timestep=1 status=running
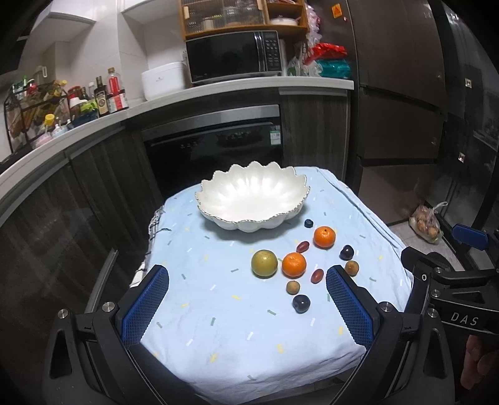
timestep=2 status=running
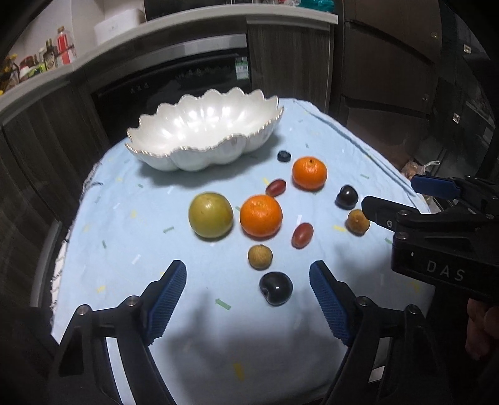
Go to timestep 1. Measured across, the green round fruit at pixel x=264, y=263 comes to 4.7cm.
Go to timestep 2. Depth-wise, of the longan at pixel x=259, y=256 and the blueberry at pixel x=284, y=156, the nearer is the longan.
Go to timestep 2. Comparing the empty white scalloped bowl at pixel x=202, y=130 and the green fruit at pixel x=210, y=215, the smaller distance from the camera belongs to the green fruit.
